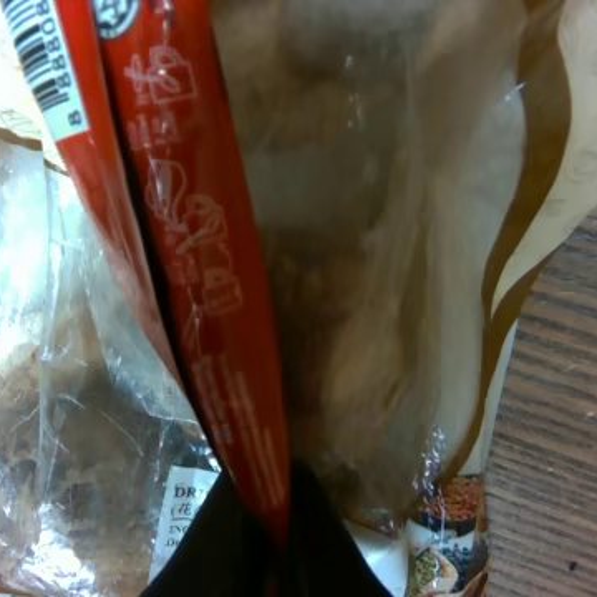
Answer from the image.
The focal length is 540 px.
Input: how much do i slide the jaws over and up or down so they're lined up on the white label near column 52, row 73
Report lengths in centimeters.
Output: Left by 2.7 centimeters, up by 6.9 centimeters
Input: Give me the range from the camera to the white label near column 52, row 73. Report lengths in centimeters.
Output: 6.4 centimeters
